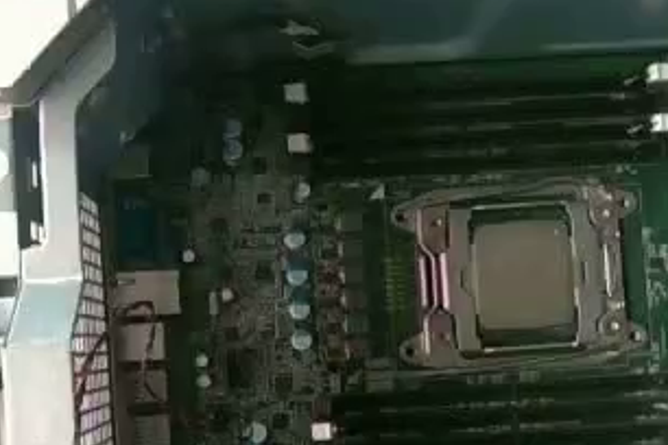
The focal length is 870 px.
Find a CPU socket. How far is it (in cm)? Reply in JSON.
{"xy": [520, 284], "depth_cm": 35.3}
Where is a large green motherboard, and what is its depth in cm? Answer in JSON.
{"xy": [501, 363], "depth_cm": 35.4}
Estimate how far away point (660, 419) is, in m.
0.35
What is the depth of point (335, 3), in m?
0.30
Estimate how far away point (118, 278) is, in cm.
32.7
